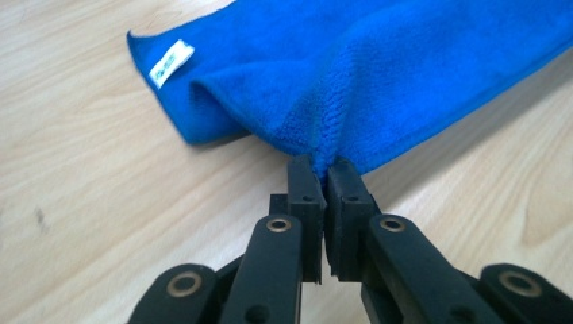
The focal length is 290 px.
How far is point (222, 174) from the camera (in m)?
0.168
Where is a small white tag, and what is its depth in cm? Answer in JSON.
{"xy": [180, 51], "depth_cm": 20.5}
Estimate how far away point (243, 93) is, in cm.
16.5
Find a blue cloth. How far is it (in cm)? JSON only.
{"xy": [345, 77], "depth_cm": 14.7}
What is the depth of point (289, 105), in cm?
16.0
